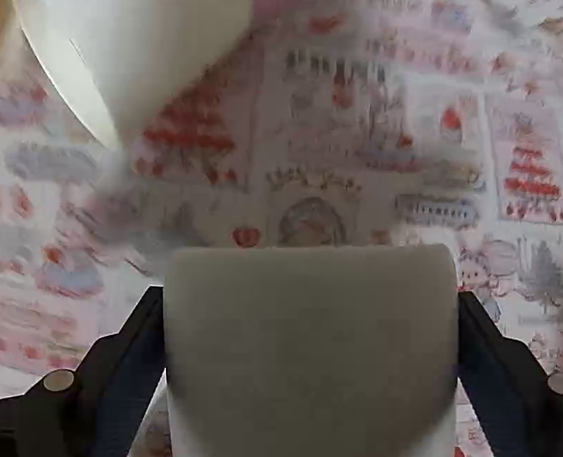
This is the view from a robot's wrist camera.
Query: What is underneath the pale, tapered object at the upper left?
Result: A surface printed with small cartoon pictures is under it.
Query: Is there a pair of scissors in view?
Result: No, there are no scissors in view.
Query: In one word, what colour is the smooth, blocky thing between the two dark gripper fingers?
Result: White
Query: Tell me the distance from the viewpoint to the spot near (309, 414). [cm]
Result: 8.9
